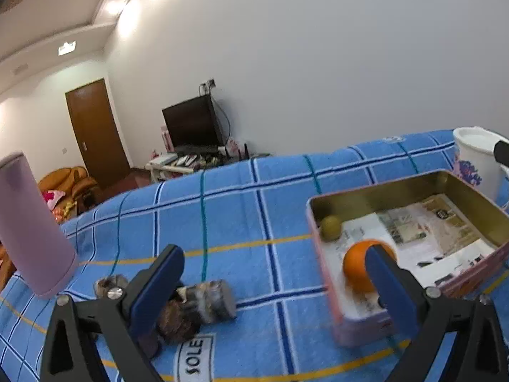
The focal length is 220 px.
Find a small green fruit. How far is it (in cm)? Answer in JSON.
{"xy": [332, 228], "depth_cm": 22.5}
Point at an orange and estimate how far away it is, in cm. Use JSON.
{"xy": [356, 270], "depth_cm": 15.5}
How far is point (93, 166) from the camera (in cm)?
310.9
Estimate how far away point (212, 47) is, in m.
1.465
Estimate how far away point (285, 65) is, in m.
1.239
